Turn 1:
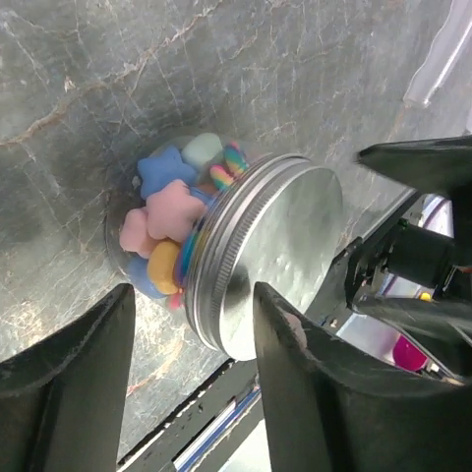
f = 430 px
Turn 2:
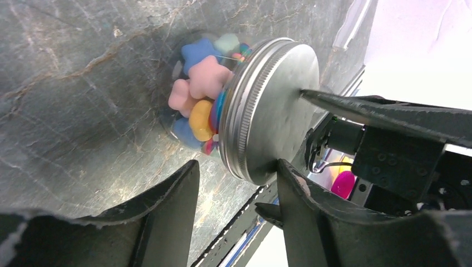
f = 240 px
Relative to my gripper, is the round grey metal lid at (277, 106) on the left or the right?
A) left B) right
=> B
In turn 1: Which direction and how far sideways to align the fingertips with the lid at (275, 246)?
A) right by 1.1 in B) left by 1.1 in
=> A
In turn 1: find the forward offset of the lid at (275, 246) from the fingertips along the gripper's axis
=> 0.4 in
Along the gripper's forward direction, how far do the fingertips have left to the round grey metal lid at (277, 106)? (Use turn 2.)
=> 0.2 in
